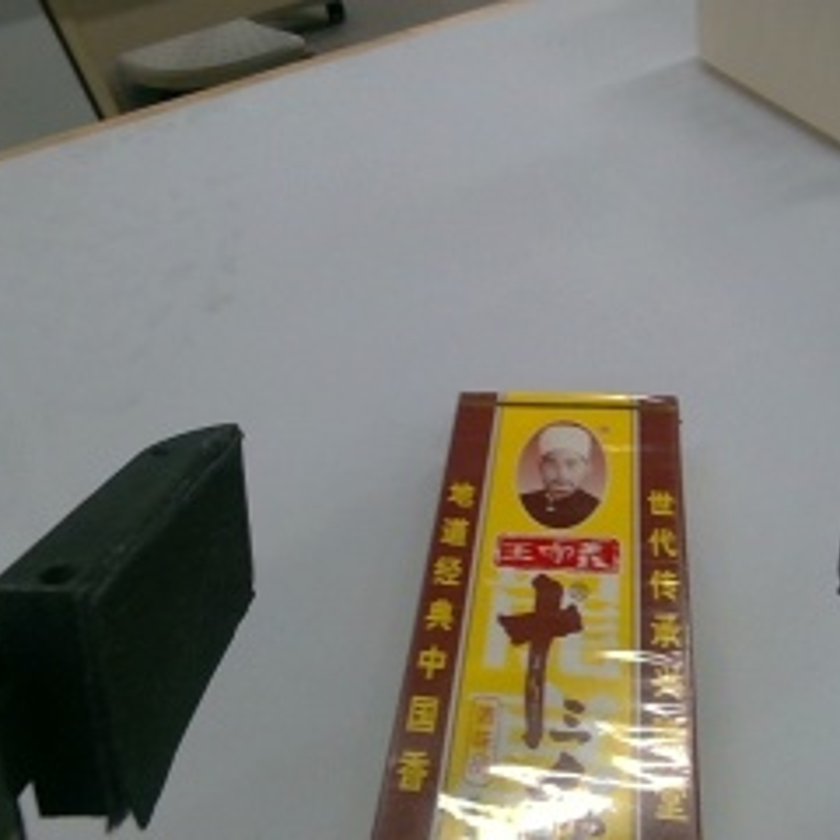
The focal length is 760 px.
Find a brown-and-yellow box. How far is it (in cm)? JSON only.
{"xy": [540, 750], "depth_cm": 14.4}
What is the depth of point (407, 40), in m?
0.430
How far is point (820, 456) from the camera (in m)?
0.210
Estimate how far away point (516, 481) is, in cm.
18.7
